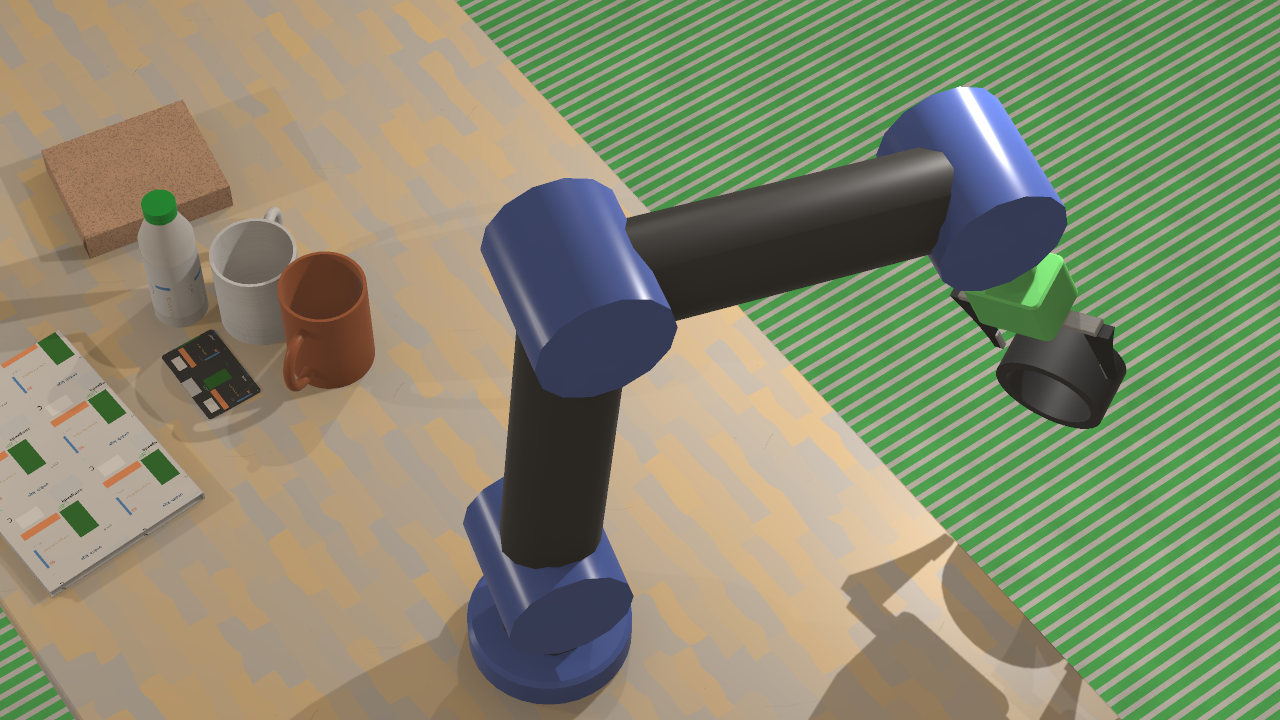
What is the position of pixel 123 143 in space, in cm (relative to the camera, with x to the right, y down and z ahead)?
(-48.7, -20.4, 243.7)

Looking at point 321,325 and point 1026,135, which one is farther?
point 1026,135

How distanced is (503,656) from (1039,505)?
1.087 m

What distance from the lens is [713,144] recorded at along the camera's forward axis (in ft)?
10.990

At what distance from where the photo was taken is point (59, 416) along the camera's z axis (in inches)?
89.72

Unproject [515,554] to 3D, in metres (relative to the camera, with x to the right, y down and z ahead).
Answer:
(-0.097, 0.151, 2.010)

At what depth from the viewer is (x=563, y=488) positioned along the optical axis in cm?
192.0

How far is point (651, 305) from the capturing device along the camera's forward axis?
1.745 m

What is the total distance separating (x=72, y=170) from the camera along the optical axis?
2.417 meters

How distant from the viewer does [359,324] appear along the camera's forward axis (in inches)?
89.02

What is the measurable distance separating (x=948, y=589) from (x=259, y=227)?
27.23 inches

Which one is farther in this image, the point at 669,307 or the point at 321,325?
the point at 321,325

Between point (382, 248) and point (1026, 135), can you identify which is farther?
point (1026, 135)

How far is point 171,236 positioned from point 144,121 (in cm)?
23.8

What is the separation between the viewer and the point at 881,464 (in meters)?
2.269

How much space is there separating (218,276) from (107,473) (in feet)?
0.648

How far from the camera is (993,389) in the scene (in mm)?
3127
